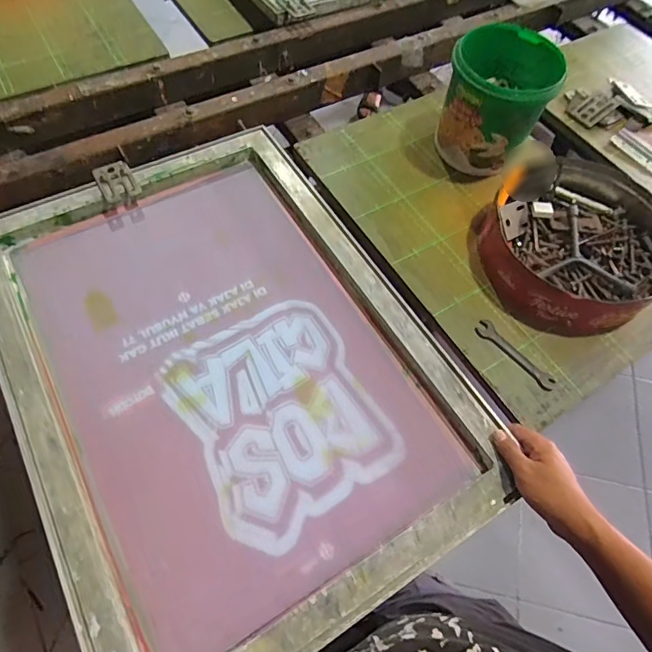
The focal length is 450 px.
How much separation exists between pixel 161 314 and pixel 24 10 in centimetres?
78.8

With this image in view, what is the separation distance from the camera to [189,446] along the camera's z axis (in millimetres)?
525

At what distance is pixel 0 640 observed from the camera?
118.3 centimetres

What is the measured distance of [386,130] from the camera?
2.719 ft

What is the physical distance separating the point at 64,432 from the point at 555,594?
1318 mm

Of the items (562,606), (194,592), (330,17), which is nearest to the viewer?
(194,592)

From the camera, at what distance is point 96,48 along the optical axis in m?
0.88

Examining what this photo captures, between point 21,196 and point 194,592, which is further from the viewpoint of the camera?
point 21,196

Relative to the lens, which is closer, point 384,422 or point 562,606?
point 384,422

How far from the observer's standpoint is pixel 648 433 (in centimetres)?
164.8

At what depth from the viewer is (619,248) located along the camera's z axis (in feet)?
2.18

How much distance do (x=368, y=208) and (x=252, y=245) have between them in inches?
7.79

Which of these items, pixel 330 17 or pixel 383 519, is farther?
pixel 330 17

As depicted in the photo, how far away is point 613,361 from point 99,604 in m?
0.67

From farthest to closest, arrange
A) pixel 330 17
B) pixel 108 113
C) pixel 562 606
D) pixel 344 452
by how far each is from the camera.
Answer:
pixel 562 606
pixel 330 17
pixel 108 113
pixel 344 452

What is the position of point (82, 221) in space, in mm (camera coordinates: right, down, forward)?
(-359, -153, 671)

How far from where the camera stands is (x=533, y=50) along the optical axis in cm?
69.8

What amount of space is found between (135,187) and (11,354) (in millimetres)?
295

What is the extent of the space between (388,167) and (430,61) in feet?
0.98

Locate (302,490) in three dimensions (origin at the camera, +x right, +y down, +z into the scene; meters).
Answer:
(-0.027, 0.187, 0.509)

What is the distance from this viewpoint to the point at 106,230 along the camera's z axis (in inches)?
26.53

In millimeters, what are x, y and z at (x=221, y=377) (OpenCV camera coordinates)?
(-132, 65, 570)

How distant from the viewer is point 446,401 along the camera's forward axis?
544 millimetres
